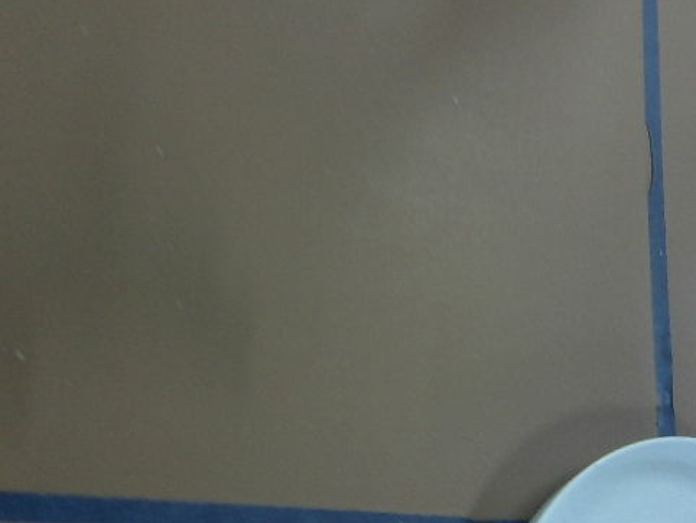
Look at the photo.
How far back from the lens is the surface at (524, 233)?
Answer: Around 31.2 cm.
How far back from the lens is the surface at (380, 289)?
Answer: Around 28.5 cm.
How far back from the lens is the surface at (394, 480)?
Answer: Around 26.8 cm.
How far back from the lens is the surface at (547, 412)?
Answer: Around 29.6 cm.
How far back from the lens is the surface at (230, 458)?
Answer: Around 25.2 cm.
How far back from the lens is the surface at (74, 265)?
Answer: Around 25.1 cm.
What distance separates the surface at (295, 282) from the surface at (394, 480)?
Answer: Around 8.9 cm.
